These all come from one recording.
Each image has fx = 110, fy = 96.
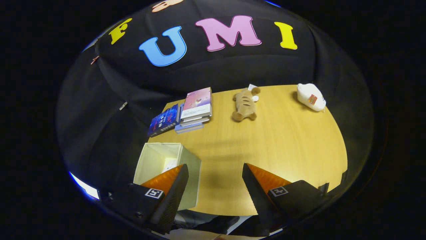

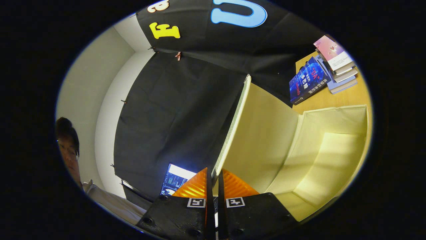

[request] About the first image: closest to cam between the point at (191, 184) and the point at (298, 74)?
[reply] the point at (191, 184)
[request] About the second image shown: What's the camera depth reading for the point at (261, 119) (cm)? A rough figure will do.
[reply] roughly 17 cm
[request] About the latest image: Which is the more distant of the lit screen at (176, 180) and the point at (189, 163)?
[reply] the point at (189, 163)
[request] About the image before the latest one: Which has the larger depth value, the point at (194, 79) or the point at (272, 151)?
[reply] the point at (194, 79)
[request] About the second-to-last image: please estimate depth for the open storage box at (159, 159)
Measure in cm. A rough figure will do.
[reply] roughly 41 cm
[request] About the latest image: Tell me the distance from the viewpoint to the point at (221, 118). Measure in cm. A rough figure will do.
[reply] roughly 86 cm
